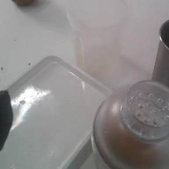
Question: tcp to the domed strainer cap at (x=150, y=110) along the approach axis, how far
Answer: 0.044 meters

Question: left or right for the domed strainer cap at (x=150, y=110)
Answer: Right

